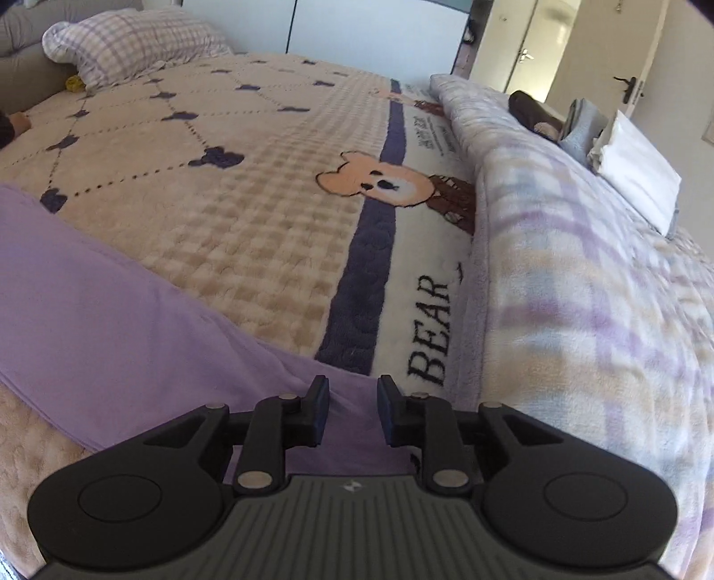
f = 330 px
Depth of the folded plaid quilt @ (580,289) from the viewer (inches)? Answer in a sentence.
Answer:
From the lens, the folded plaid quilt @ (580,289) is about 5.2 in away.
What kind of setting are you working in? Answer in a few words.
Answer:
A bedroom, over a bed
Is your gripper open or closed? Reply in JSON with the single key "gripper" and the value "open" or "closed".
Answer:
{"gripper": "open"}
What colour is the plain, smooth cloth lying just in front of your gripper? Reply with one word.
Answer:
Purple
Tell me which of the point at (66,314) and the point at (240,84) is more distant from the lens. Answer in a sentence.
Answer:
When the point at (66,314) and the point at (240,84) are compared by camera distance, the farther is the point at (240,84).
